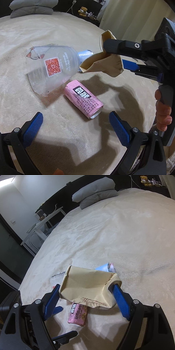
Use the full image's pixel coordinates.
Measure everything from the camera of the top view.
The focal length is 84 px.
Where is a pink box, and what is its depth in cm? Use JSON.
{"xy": [84, 100], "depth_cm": 11.1}
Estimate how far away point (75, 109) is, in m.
0.125
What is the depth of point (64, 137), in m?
0.097
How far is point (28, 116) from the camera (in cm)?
9.7
